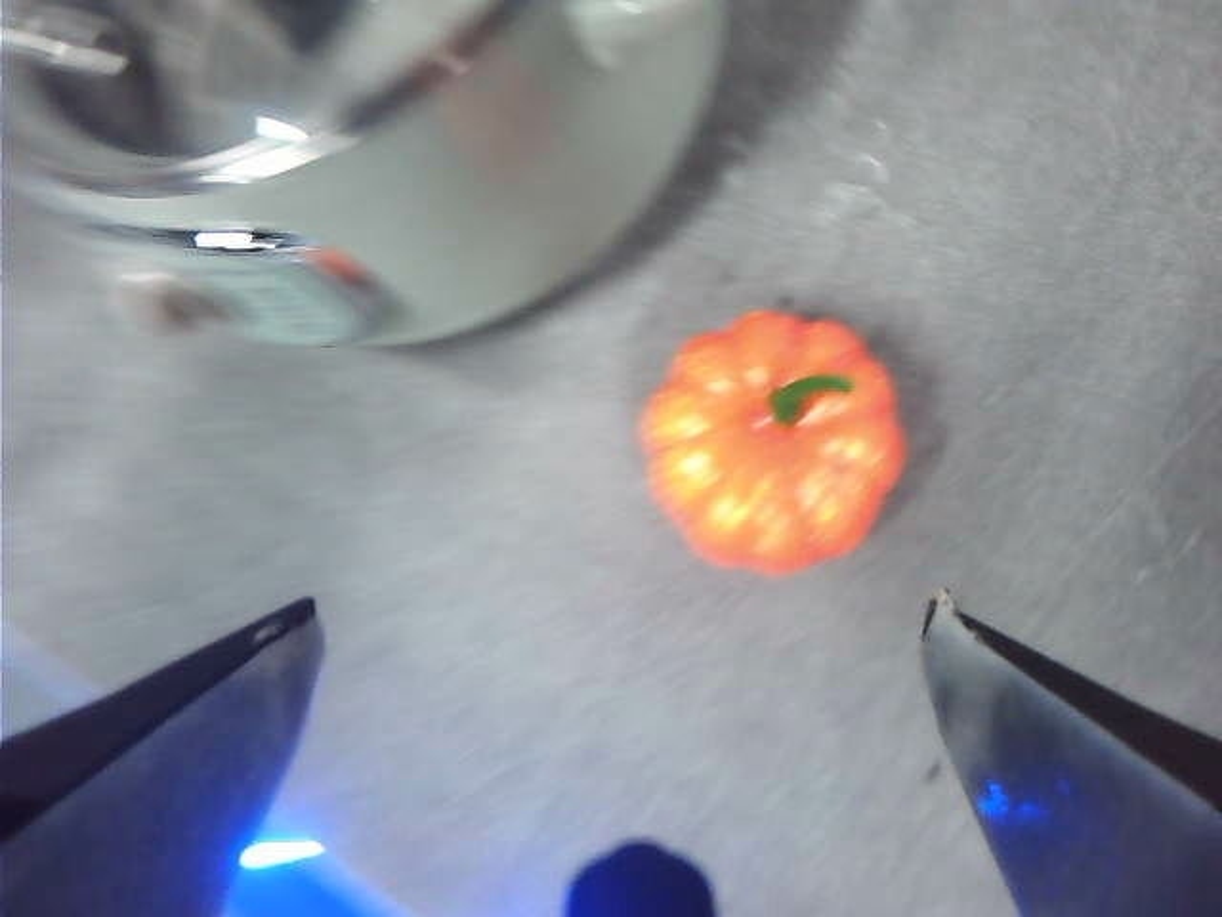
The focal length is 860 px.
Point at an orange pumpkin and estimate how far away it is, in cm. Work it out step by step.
Pixel: (770, 430)
Edge pixels: (734, 324), (812, 560)
Apparent size = sqrt((812 - 734)**2 + (560 - 324)**2) = 249 px
Physical size ~ 7.8 cm
Depth = focal length * physical size / apparent size = 860 * 7.8 / 249 = 26.9 cm
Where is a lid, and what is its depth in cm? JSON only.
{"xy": [142, 96], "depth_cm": 31.8}
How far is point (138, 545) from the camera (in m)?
0.357
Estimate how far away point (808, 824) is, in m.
0.061
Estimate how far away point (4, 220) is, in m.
0.419
